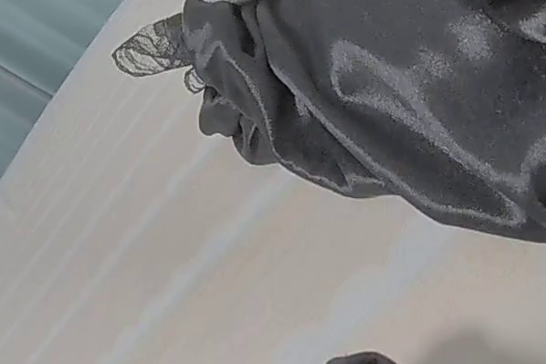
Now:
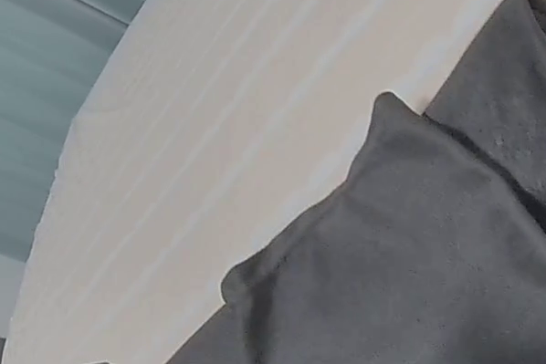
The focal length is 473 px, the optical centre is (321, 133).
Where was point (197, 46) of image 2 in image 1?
[86, 168]
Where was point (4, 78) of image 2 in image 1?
out of view
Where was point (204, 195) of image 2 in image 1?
out of view
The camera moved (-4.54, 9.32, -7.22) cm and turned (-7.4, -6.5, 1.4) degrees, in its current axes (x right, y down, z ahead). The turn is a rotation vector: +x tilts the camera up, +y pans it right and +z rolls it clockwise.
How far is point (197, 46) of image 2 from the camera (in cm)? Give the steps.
Same point in image 1: (86, 168)
Lens distortion: too large to triangulate
Depth ≈ 60.3 cm
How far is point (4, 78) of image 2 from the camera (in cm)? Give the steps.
Same point in image 1: out of view, so can't triangulate
Depth ≈ 165.7 cm
